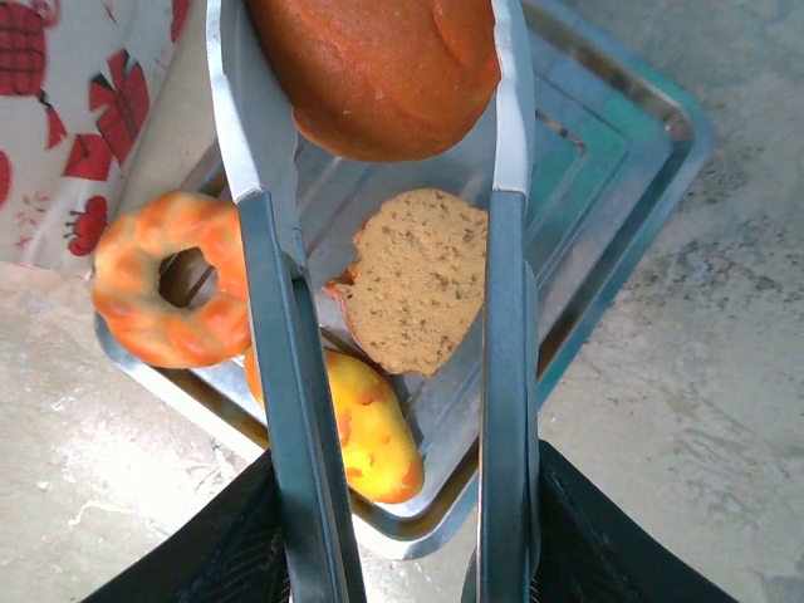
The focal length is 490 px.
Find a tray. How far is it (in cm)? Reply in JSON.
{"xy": [623, 138], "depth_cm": 32.4}
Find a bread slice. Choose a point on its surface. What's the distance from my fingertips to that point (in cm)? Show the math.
Where the fingertips would meet: pixel (409, 466), depth ~ 9.6 cm
Bread slice: pixel (408, 295), depth ~ 28.8 cm
Ahead = object depth - fingertip depth = 28.8 - 9.6 = 19.2 cm
Right of the fingertips ~ 0.2 cm
Down from the fingertips ~ -3.4 cm
Total distance = sqrt(ahead**2 + right**2 + down**2) = sqrt(19.2**2 + 0.2**2 + (-3.4)**2) = 19.5 cm
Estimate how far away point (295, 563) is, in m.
0.076
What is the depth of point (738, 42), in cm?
33.3
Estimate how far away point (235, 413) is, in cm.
30.2
